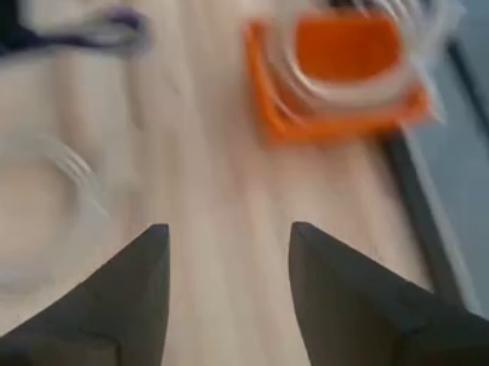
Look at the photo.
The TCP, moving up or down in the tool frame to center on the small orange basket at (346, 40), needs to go 7 millimetres up.
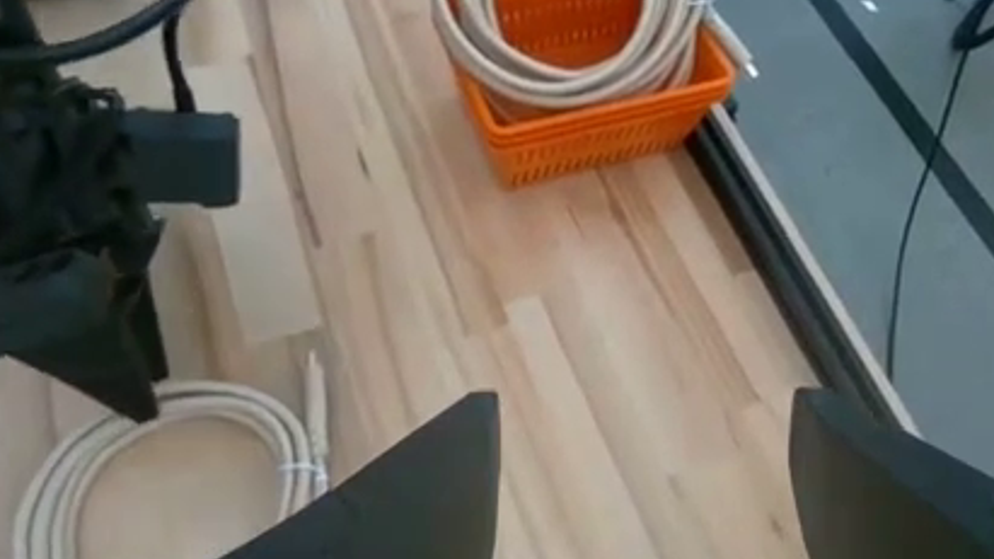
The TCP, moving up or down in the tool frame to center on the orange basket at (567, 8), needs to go 48 millimetres up.
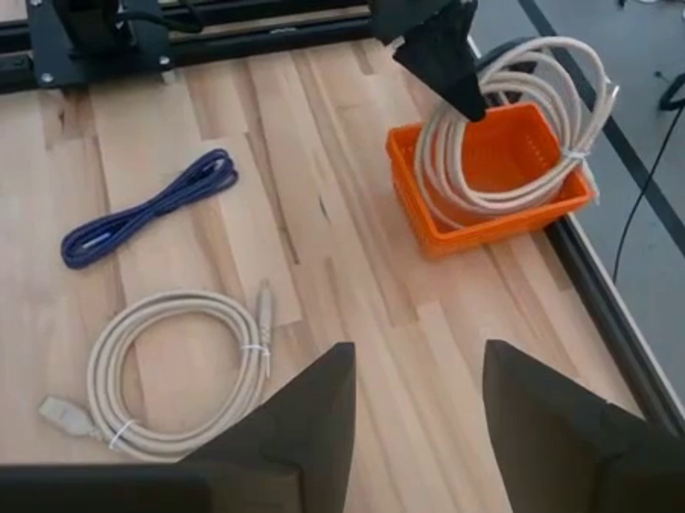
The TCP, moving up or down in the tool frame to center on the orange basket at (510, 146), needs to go 5 millimetres up.
